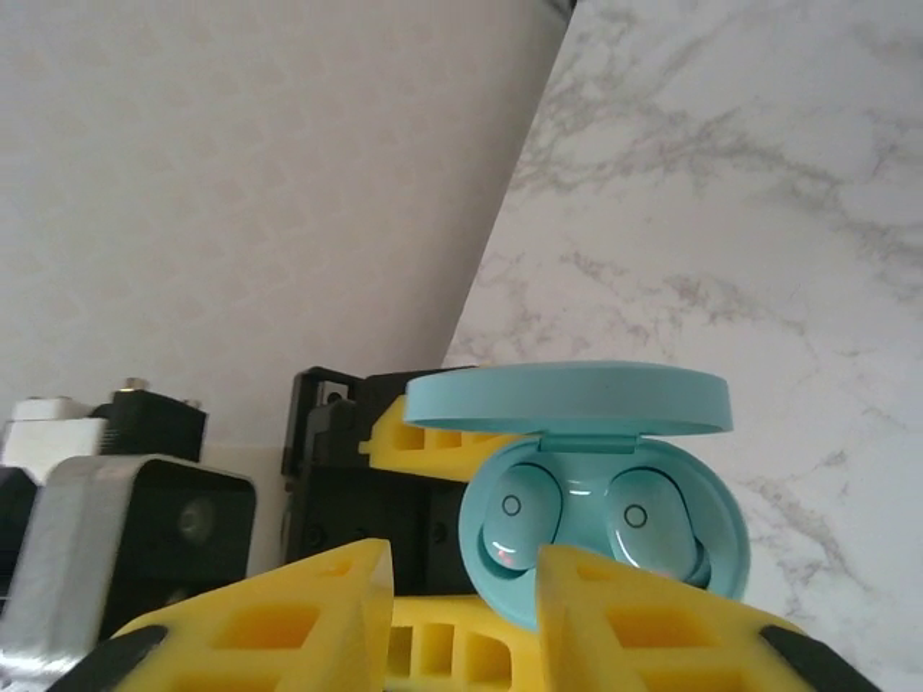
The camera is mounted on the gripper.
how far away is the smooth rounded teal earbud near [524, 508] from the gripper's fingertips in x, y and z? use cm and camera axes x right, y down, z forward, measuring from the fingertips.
(1.2, -0.3, 2.3)
